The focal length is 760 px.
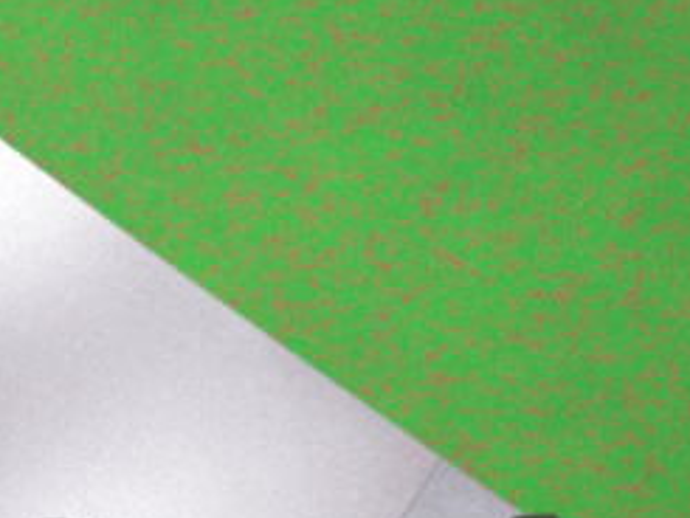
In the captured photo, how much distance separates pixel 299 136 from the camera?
0.26 meters

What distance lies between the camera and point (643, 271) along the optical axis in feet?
0.84

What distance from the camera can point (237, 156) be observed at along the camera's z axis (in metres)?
0.26

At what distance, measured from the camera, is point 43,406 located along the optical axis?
28.0cm

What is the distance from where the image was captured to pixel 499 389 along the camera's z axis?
0.26 m

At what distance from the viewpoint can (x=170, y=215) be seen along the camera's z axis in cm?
26.7

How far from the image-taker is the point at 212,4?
10.23 inches

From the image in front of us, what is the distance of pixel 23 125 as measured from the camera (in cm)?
26.9

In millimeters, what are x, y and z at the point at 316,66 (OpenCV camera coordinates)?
(-9, -68, 259)

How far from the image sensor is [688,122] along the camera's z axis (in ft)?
0.82
